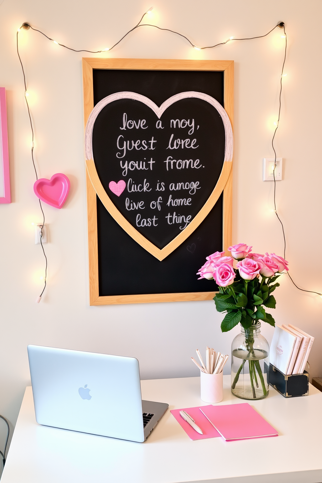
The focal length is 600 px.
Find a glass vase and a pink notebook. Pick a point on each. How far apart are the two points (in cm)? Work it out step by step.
Glass vase: at (249, 364), depth: about 169.0 cm
Pink notebook: at (238, 421), depth: about 155.2 cm
Difference in the image plane: about 13.1 cm
Depth difference = 169.0 - 155.2 = 13.8 cm
Straight-line distance = sqrt(difference in the image plane^2 + depth difference^2) = sqrt(13.1^2 + 13.8^2) = 19.0 cm
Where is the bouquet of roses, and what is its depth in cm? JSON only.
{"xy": [244, 285], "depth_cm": 168.5}
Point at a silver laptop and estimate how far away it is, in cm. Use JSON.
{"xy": [91, 393], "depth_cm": 148.7}
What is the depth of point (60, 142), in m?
1.752
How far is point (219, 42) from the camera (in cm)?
178.4
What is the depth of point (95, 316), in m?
1.817
